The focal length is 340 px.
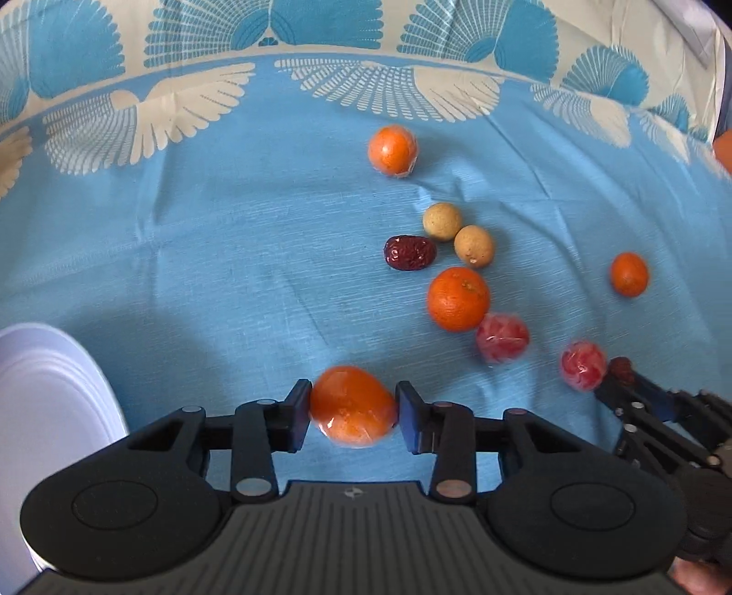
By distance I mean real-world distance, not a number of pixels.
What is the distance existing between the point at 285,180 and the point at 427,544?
0.23 metres

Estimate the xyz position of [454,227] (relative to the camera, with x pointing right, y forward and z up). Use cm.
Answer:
(6.4, 21.0, 5.1)

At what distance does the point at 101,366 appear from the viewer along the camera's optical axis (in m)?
0.16

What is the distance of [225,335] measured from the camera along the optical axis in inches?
7.01

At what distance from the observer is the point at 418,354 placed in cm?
18.3

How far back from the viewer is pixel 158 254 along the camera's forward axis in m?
0.20

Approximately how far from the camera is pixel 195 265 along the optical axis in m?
0.20

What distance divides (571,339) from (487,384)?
2.99 inches

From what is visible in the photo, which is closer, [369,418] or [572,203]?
[369,418]

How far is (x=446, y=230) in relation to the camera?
20.9 cm

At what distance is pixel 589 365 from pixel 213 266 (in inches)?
9.23

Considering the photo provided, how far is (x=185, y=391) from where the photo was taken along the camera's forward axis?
0.16m

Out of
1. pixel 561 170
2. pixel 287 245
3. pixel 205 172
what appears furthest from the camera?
pixel 561 170

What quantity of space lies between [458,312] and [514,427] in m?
0.10

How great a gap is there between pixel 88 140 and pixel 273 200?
0.803 feet

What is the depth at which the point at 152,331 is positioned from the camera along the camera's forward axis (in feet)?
0.57

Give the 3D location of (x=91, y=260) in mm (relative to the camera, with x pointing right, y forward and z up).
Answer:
(-190, 189, 33)

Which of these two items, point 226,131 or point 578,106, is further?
point 578,106

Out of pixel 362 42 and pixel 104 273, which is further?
pixel 362 42

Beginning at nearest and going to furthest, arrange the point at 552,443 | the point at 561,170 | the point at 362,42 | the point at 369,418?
the point at 552,443 → the point at 369,418 → the point at 561,170 → the point at 362,42

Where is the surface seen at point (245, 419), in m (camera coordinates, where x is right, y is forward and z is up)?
(-0.031, 0.089, -0.032)

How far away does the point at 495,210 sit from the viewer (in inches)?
9.33

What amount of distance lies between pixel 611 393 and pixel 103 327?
31.8 centimetres
